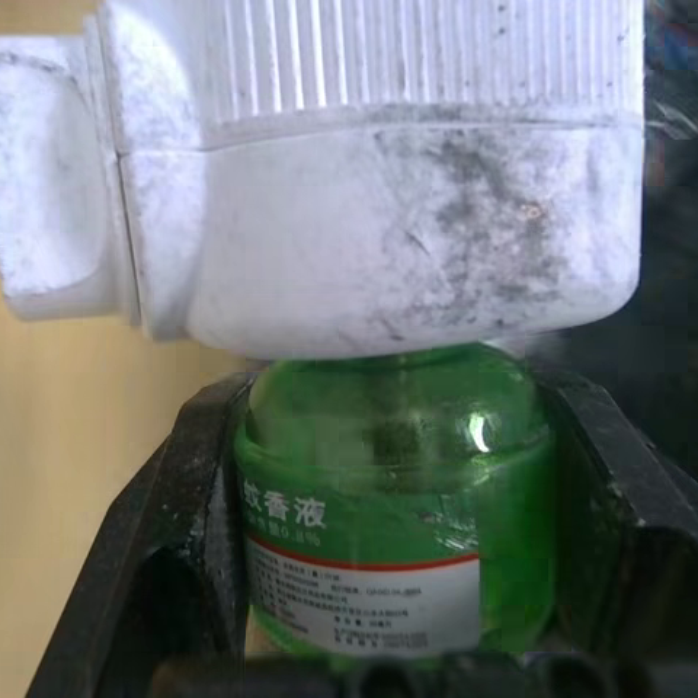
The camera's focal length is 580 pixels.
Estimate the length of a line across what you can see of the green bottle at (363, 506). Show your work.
Real size ≈ 3.8 cm
Edges: (244, 513), (554, 495)
Size in the image = √((554 - 244)² + (513 - 495)²) = 311 px
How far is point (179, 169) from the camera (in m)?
0.057
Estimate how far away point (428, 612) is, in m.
0.063
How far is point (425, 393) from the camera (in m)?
0.064
